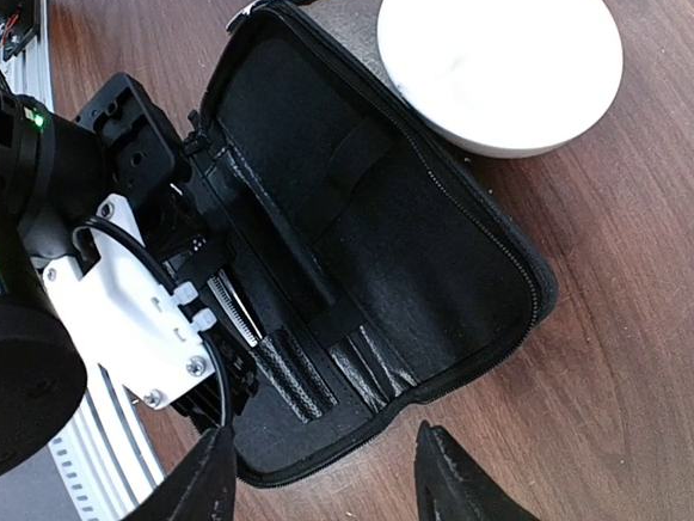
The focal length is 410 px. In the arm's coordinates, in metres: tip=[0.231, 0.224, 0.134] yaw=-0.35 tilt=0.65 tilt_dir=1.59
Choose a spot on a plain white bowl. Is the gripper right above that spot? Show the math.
Plain white bowl: pixel (501, 48)
Where the gripper would land: (383, 375)
Offset right in the picture: about 0.069 m
Offset up in the picture: about 0.142 m
Picture right, in the arm's axes = (cos(yaw), sin(yaw)) = (cos(-0.35), sin(-0.35)) = (0.939, -0.343)
Picture up, in the arm's axes = (-sin(yaw), cos(yaw)) = (0.343, 0.939)
Move = offset right * picture right + offset up * picture up = 0.069 * (0.939, -0.343) + 0.142 * (0.343, 0.939) = (0.113, 0.110) m
New position = tip + move = (0.231, 0.224) + (0.113, 0.110) = (0.344, 0.334) m
Length of the move = sqrt(0.113^2 + 0.110^2) = 0.158 m
Lined up (within 0.02 m)? 0.158 >= 0.02, so no
